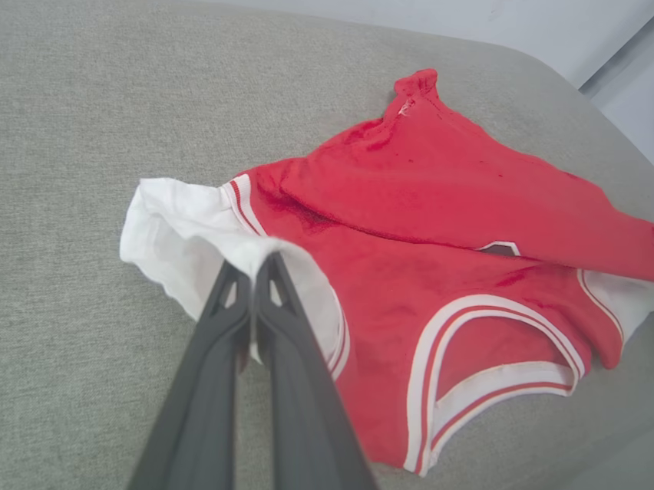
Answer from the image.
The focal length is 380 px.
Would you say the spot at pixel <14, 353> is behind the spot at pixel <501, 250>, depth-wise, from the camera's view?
no
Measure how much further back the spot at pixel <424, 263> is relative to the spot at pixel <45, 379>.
114 millimetres
